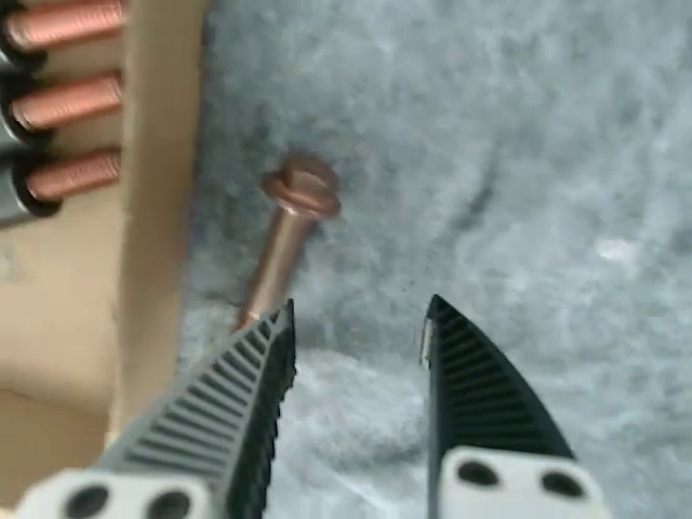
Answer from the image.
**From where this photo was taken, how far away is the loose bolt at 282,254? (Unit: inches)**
Around 5.2 in

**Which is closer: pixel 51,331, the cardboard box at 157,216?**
The cardboard box at 157,216

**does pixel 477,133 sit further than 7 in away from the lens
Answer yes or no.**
No

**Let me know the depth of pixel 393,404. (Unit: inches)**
Around 5.7 in

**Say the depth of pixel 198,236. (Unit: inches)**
Around 5.6 in

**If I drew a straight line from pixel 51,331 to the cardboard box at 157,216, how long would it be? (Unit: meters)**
Around 0.073 m

